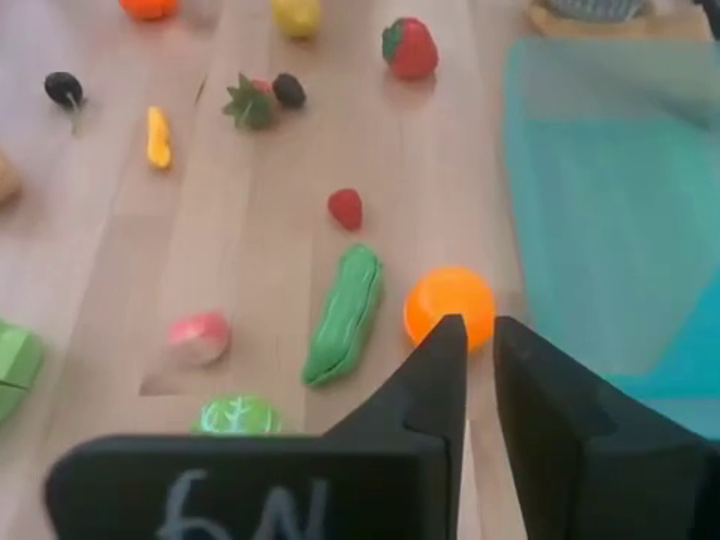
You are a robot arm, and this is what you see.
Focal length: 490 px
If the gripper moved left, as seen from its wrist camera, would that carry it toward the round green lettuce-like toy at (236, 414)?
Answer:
yes
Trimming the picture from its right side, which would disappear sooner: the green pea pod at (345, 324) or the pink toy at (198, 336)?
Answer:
the green pea pod
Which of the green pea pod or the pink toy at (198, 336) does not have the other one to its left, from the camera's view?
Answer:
the pink toy
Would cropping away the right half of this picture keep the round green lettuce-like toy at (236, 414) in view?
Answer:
yes
